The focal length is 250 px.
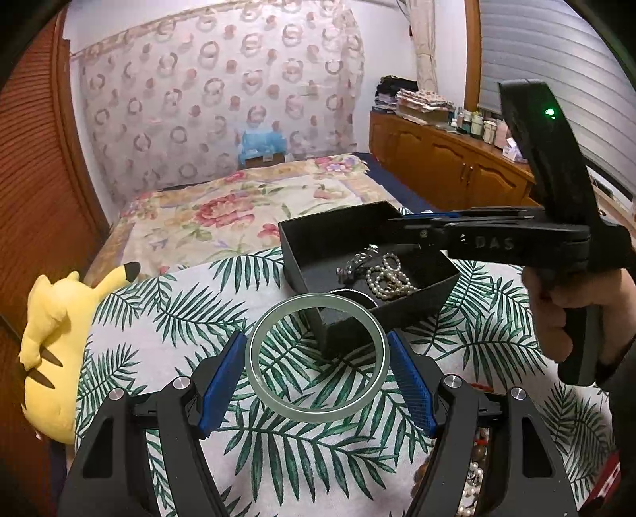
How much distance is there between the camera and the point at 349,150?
1980 millimetres

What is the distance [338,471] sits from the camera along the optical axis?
130 millimetres

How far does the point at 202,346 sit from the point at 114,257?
0.809 meters

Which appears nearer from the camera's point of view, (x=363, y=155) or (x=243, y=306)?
(x=243, y=306)

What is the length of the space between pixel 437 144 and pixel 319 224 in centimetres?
151.7

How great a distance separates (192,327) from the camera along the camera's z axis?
219 mm

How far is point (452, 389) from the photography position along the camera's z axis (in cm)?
6.7

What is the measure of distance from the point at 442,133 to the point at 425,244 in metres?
1.546

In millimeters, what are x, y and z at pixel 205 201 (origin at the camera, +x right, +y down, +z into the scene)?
(-535, -331, 1049)

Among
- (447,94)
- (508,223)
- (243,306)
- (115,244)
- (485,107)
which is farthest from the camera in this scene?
(447,94)

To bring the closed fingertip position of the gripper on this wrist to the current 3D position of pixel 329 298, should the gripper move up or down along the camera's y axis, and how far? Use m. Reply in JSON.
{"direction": "up", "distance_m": 0.019}

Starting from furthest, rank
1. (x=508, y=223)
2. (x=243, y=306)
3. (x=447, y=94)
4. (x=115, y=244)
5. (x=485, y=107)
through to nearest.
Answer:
(x=447, y=94)
(x=485, y=107)
(x=115, y=244)
(x=243, y=306)
(x=508, y=223)

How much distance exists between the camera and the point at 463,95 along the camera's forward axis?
1.253 meters

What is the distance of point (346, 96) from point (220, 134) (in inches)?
42.07

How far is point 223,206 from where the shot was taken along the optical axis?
995 millimetres

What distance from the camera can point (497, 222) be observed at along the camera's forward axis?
0.102 m

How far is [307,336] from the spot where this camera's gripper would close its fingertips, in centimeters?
8.7

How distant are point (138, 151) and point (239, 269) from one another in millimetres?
1955

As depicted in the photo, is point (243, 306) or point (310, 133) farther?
point (310, 133)

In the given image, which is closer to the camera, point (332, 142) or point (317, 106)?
point (317, 106)

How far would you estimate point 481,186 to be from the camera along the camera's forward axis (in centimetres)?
109.0

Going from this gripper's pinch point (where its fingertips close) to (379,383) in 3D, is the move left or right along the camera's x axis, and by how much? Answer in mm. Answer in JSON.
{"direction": "right", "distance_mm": 29}

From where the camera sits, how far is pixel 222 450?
0.137m

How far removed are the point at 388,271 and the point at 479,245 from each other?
15.2cm

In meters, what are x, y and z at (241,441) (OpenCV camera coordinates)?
(-0.058, 0.128, 0.145)

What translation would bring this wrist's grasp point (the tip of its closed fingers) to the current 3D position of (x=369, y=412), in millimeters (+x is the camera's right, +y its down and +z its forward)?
(39, 74, 32)

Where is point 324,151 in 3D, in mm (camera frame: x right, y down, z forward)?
(57, -1026, 1930)
